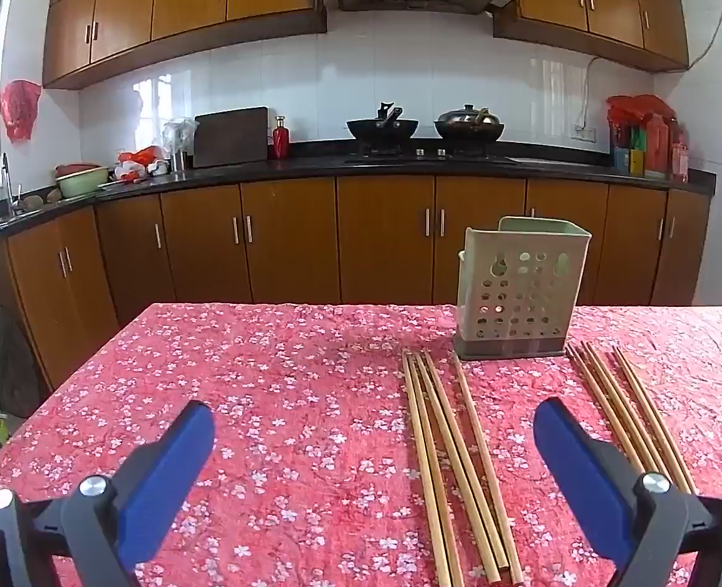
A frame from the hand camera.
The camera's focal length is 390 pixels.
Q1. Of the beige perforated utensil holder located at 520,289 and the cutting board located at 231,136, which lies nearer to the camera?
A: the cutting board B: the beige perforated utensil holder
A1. B: the beige perforated utensil holder

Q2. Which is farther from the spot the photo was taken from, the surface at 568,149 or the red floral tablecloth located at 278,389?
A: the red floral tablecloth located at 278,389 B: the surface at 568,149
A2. B: the surface at 568,149

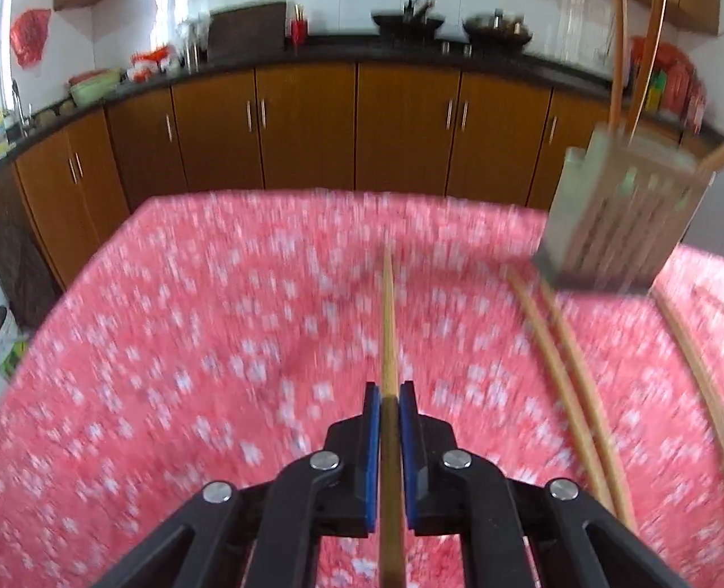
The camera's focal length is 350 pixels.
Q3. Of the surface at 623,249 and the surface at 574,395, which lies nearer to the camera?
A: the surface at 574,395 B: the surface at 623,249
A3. A: the surface at 574,395

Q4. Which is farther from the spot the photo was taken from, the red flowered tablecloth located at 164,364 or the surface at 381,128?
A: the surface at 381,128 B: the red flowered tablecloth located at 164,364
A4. A: the surface at 381,128

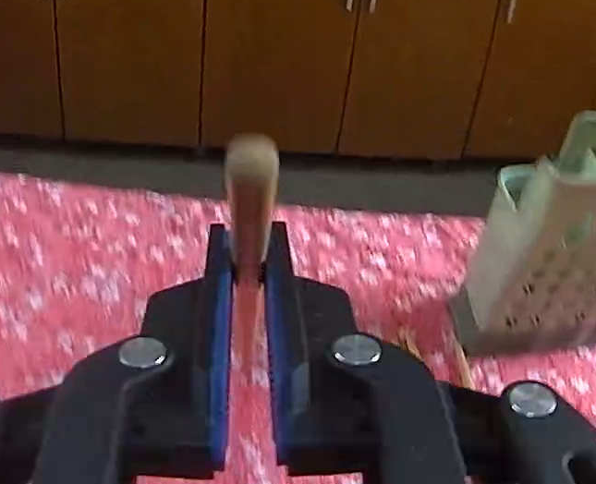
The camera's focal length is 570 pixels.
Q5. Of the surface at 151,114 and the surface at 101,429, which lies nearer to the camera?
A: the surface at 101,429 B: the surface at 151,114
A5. A: the surface at 101,429

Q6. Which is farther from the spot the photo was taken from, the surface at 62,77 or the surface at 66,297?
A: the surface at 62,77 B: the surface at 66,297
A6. A: the surface at 62,77

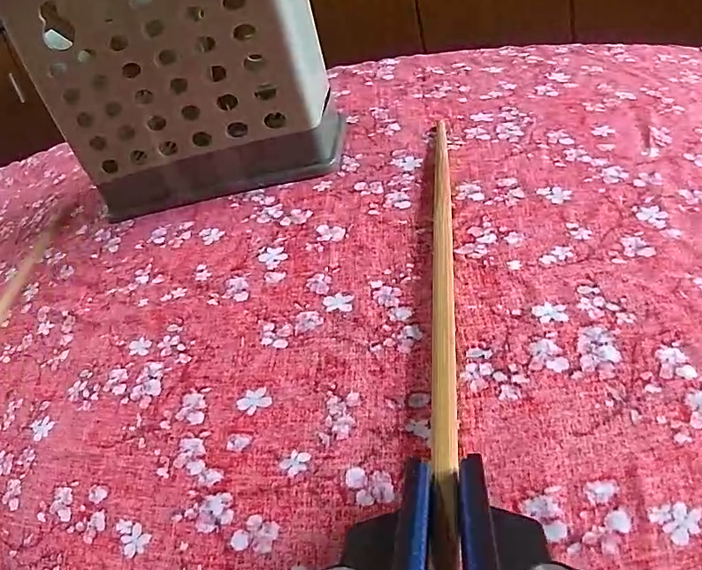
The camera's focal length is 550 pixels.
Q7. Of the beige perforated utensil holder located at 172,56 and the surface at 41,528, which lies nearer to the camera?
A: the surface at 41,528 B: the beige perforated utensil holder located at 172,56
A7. A: the surface at 41,528

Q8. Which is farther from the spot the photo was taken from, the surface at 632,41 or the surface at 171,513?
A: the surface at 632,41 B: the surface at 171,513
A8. A: the surface at 632,41

